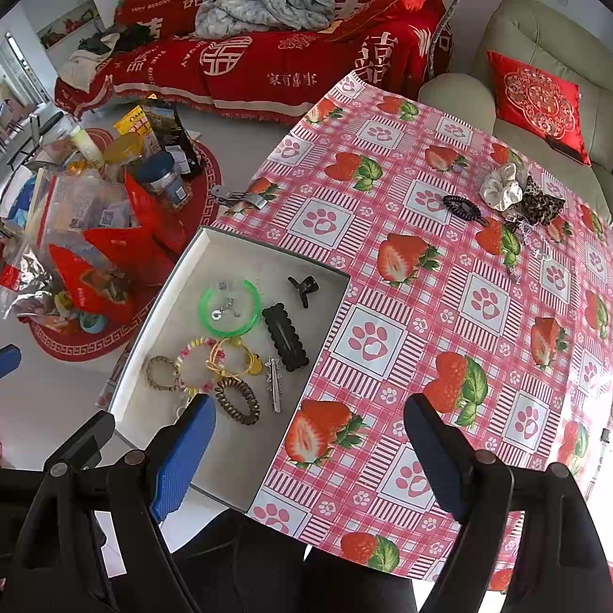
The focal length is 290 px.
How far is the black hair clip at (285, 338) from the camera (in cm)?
34.5
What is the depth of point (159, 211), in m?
0.521
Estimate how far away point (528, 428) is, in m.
0.290
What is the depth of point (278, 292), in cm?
35.2
